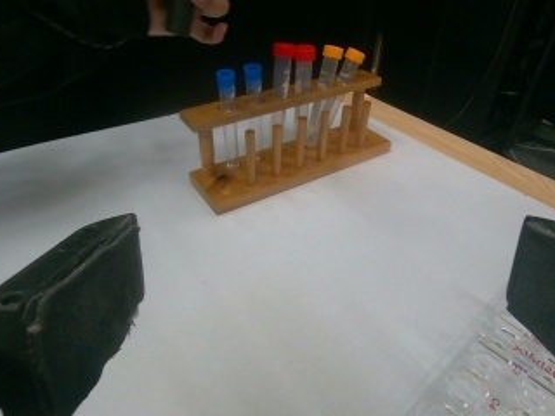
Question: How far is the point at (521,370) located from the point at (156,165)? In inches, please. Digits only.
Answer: 15.6

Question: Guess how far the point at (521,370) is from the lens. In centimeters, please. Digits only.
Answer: 24.4

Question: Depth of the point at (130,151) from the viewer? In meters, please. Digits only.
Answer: 0.472

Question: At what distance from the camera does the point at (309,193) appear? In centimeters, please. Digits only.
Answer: 40.3

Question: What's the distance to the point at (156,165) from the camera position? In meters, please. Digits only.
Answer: 0.445

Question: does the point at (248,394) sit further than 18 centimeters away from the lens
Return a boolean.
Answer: True

